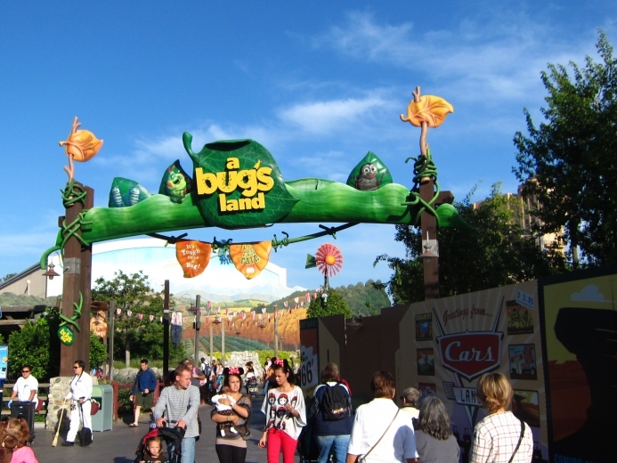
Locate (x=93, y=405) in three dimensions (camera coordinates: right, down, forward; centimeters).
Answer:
(-482, 389, 1624)

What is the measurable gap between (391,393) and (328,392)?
8.59ft

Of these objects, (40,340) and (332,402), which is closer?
(332,402)

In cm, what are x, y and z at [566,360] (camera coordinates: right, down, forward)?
(271, 135, 781)

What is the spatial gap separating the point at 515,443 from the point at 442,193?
1231cm

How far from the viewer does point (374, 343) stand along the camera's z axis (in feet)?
43.4

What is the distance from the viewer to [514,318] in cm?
879

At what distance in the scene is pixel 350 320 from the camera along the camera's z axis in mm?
14404

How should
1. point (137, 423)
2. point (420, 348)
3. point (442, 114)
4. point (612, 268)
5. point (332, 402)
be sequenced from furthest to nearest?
1. point (137, 423)
2. point (442, 114)
3. point (420, 348)
4. point (332, 402)
5. point (612, 268)

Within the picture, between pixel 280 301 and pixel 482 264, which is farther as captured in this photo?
pixel 280 301

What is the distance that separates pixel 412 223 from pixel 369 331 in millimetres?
4164

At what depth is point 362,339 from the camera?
13.7 meters

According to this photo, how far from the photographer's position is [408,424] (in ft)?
19.4

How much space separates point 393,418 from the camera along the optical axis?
5.94 meters

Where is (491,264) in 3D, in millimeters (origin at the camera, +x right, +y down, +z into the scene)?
(4700, 858, 19030)

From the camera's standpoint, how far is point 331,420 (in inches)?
348

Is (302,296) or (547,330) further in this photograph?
(302,296)

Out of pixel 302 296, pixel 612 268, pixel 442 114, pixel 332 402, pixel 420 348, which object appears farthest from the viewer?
pixel 302 296

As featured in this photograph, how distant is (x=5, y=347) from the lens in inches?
800

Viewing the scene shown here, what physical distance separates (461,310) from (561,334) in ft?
7.26

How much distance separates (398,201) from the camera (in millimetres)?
16976

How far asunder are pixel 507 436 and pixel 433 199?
12.2m

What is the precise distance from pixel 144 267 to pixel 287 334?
1386cm
